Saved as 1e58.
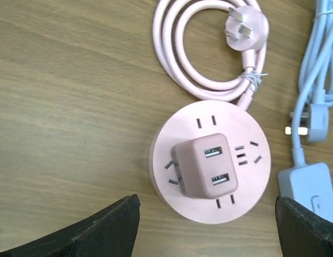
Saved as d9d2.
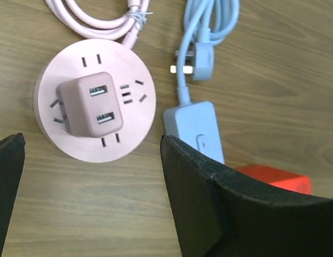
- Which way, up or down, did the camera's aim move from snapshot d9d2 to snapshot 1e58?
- up
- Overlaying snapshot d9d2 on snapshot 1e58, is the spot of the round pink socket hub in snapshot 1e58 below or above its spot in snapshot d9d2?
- below
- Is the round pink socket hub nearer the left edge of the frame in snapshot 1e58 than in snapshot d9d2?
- no
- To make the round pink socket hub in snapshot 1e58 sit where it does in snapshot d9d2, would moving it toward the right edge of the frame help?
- no
